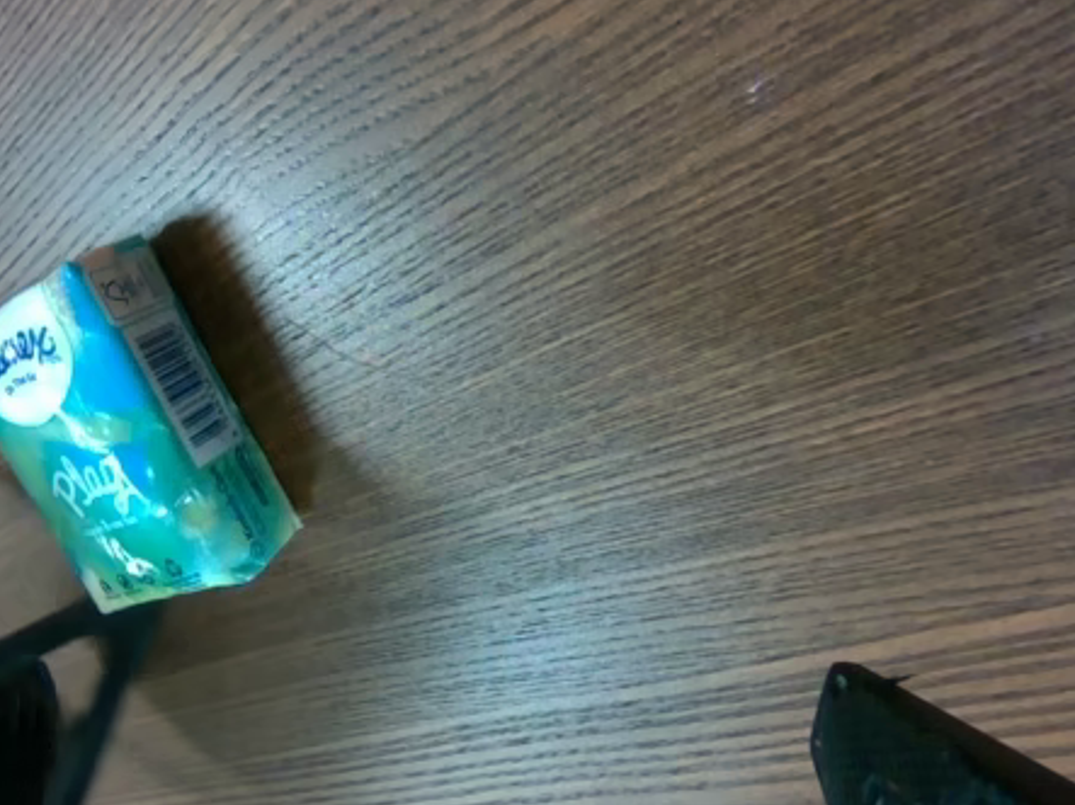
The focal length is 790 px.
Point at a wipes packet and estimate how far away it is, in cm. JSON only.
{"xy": [90, 384], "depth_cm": 15.3}
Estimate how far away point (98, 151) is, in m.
0.164
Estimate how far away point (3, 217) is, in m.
0.184
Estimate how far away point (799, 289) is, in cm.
12.0
